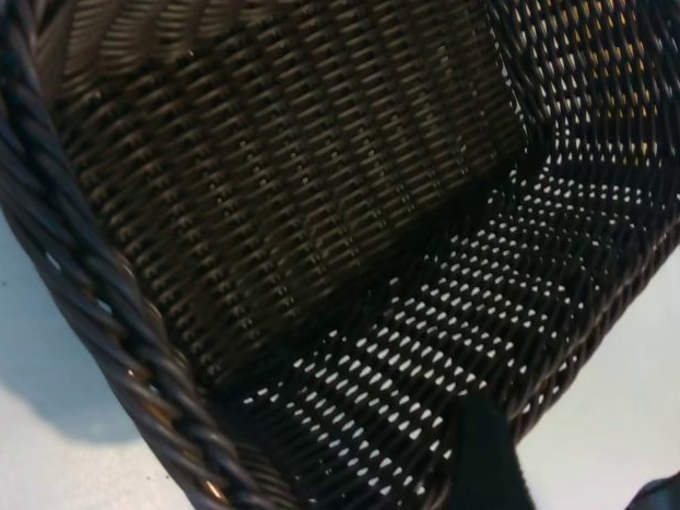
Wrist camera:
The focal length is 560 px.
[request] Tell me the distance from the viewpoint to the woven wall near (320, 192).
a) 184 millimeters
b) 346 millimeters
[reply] a
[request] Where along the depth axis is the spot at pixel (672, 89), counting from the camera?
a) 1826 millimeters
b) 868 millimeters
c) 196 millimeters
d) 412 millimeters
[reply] c
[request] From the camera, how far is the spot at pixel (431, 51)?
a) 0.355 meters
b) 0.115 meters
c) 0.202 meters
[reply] c
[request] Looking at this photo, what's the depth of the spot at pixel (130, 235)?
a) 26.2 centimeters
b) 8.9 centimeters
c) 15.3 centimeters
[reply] c
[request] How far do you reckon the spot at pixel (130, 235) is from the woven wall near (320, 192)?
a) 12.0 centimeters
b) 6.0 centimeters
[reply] b
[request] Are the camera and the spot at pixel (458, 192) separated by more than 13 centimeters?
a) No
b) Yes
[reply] b
